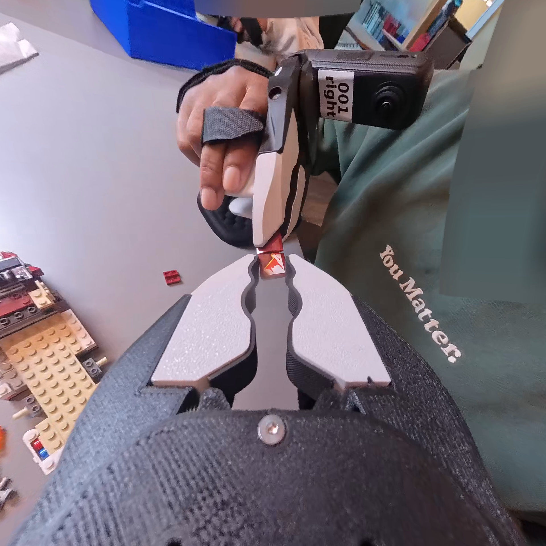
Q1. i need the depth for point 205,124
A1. 146 millimeters

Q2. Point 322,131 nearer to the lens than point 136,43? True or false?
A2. True

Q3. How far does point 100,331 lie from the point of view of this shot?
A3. 230 millimeters

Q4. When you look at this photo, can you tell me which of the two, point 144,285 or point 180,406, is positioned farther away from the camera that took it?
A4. Point 144,285

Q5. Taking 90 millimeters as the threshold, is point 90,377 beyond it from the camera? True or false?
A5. True

